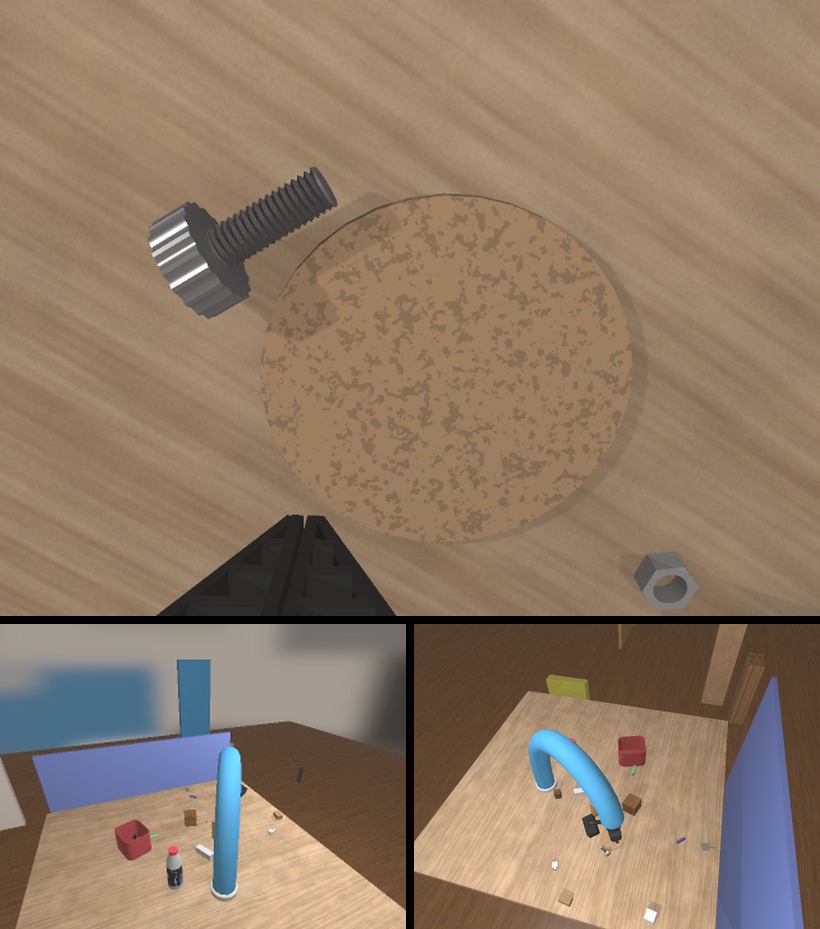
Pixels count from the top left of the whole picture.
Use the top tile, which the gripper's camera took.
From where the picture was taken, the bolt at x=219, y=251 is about 143 mm away.
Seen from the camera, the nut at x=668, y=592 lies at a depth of 188 mm.
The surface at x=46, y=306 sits 161 mm from the camera.
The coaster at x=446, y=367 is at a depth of 166 mm.
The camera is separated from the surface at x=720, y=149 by 157 mm.
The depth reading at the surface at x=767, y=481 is 183 mm.
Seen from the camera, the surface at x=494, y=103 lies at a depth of 152 mm.
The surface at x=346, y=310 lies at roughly 160 mm from the camera.
